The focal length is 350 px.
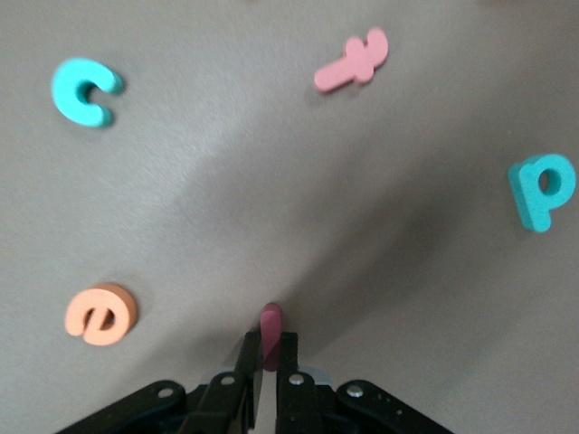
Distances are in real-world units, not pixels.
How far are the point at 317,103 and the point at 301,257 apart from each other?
0.066 meters

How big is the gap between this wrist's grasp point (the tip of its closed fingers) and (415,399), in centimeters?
7.3

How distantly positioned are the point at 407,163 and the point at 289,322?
8.8cm

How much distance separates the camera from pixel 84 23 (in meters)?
0.138

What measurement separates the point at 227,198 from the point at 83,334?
0.088 m

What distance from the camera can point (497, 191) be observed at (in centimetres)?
15.6

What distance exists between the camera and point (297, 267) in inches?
6.10

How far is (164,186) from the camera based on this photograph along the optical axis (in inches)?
5.80

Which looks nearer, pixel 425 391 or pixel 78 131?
pixel 78 131

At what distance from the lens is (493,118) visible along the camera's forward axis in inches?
6.00

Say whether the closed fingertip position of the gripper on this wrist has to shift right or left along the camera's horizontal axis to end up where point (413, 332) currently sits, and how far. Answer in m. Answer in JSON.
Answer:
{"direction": "right", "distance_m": 0.067}

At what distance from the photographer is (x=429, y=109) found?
5.92 inches

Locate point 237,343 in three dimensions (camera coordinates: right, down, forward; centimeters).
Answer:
(-2.5, 5.5, 15.7)

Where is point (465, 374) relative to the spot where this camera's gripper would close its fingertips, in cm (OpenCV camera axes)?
(9.3, 1.1, 0.2)

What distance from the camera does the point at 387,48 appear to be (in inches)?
5.50

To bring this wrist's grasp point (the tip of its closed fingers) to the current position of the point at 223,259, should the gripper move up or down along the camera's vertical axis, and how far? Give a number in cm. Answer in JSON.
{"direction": "up", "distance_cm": 4.6}

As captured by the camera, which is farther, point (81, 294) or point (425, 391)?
point (425, 391)

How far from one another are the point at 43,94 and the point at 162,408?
0.129m

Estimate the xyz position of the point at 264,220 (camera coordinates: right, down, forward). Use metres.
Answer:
(-0.012, 0.000, 0.152)

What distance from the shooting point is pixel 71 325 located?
0.479 feet

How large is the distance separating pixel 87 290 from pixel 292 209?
93mm

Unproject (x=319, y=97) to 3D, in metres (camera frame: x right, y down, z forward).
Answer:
(0.012, -0.052, 0.147)

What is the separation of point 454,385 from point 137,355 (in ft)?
0.487

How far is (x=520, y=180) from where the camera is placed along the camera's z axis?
15.0 centimetres
